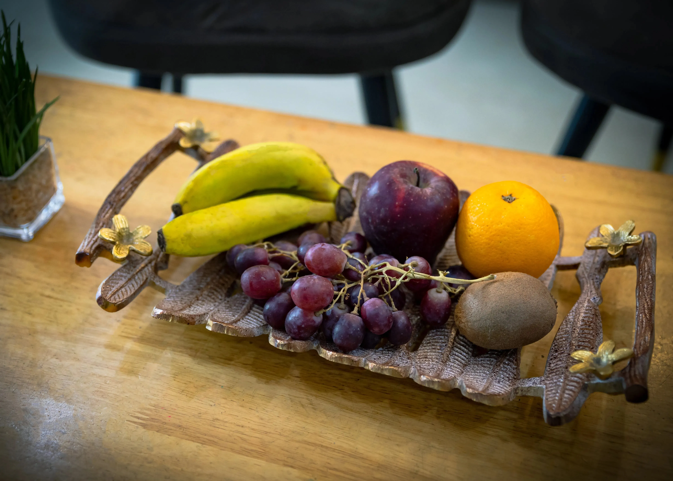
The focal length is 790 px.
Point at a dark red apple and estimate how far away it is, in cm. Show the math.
Location: (409, 210)
Endpoints: (371, 245), (445, 175)
Size in pixels = √((445 − 371)² + (245 − 175)²) = 102 px
Real size ≈ 7.6 cm
Distance from the camera = focal length × real size / size in pixels = 790 × 7.6 / 102 = 58.9 cm
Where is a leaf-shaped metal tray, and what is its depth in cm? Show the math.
Location: (427, 343)
Endpoints: (79, 250), (649, 360)
Size in pixels = √((649 − 79)² + (360 − 250)²) = 581 px
Real size ≈ 40.4 cm
Distance from the camera = focal length × real size / size in pixels = 790 × 40.4 / 581 = 54.9 cm
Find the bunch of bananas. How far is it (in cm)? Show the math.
Location: (253, 199)
Endpoints: (159, 230), (332, 174)
Size in pixels = √((332 − 159)² + (230 − 174)²) = 182 px
Real size ≈ 14.5 cm
Distance from the camera = focal length × real size / size in pixels = 790 × 14.5 / 182 = 62.9 cm
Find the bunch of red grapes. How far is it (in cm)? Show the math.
Location: (338, 289)
Endpoints: (227, 260), (449, 309)
Size in pixels = √((449 − 227)² + (309 − 260)²) = 227 px
Real size ≈ 15.7 cm
Distance from the camera = focal length × real size / size in pixels = 790 × 15.7 / 227 = 54.6 cm
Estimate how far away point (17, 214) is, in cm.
66.0
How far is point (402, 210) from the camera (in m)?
0.58
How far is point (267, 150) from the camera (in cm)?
63.5
